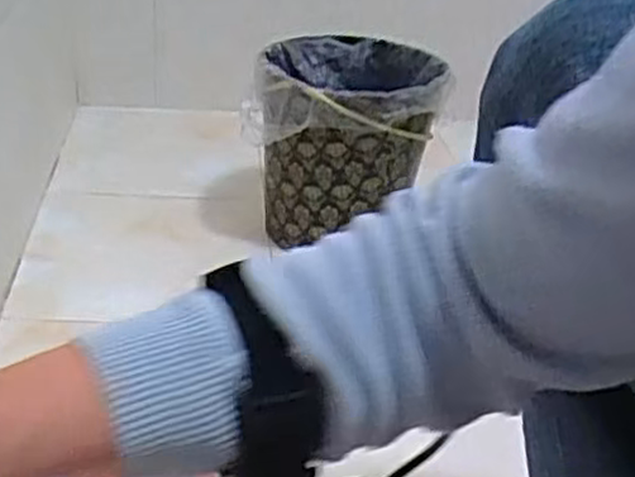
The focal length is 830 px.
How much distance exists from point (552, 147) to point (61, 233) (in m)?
0.84

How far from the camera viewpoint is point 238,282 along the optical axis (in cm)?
33.7

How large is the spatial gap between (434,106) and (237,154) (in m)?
0.40

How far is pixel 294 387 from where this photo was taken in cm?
31.7

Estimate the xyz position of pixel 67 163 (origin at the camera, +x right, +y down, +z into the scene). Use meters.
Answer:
(-0.367, -0.111, 1.192)

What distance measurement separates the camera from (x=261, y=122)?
1.00 m

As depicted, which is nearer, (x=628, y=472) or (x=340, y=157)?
(x=628, y=472)

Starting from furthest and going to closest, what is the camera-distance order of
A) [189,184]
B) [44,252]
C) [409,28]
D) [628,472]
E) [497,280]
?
1. [409,28]
2. [189,184]
3. [44,252]
4. [628,472]
5. [497,280]

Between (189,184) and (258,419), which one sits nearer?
(258,419)

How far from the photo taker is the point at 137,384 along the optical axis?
301 millimetres

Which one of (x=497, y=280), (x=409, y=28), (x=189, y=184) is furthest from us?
(x=409, y=28)

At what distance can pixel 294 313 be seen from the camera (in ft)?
1.06

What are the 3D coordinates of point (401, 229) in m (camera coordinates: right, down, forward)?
(0.033, -0.003, 0.342)

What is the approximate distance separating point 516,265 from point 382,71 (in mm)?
835

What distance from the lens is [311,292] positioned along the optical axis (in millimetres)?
328

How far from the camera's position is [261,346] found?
1.038 ft

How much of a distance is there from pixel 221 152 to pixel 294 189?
0.34m

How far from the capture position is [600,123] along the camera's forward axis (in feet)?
0.91

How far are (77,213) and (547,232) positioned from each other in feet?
2.95

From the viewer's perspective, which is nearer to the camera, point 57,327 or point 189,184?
point 57,327

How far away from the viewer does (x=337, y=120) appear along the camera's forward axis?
0.95 meters

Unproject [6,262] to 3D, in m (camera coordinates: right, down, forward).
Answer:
(-0.439, 0.033, 1.128)

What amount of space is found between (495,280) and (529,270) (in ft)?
0.05
